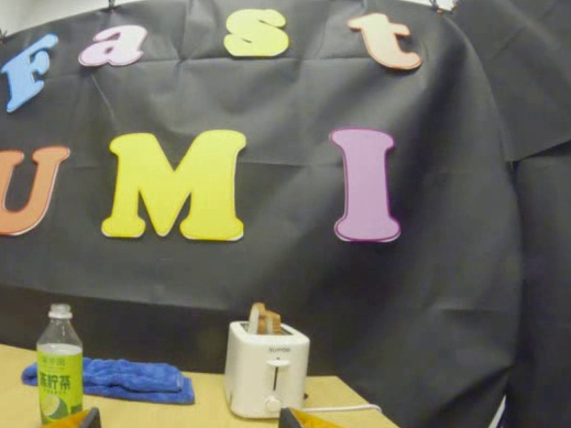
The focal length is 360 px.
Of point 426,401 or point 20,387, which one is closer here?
point 20,387

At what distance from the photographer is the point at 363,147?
0.898 metres

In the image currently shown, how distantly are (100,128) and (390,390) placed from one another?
1.103 metres

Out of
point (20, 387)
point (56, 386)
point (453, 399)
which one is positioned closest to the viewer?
point (56, 386)

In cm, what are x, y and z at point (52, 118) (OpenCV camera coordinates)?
(-69.9, -39.1, 95.5)

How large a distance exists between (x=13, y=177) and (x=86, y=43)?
2.129 ft

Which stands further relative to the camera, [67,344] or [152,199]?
[152,199]

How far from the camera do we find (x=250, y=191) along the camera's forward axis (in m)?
0.875

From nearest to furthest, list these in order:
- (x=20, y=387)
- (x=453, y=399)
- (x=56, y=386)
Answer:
(x=56, y=386) < (x=20, y=387) < (x=453, y=399)

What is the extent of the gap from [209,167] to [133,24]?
785 mm

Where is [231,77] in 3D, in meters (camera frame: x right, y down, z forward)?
(-0.127, -0.455, 0.990)

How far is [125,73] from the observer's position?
3.271ft

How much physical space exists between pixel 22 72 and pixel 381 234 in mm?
1392

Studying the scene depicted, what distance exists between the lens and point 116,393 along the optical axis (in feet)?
1.652

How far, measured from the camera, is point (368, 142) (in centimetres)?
90.3

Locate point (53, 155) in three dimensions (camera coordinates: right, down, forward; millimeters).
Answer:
(-656, -231, 904)

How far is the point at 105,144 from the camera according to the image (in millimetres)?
923

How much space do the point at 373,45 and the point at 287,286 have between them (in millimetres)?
860

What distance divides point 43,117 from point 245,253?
833mm

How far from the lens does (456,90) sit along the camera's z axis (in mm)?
945

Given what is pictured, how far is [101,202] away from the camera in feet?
2.825

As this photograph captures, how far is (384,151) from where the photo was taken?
2.936 ft
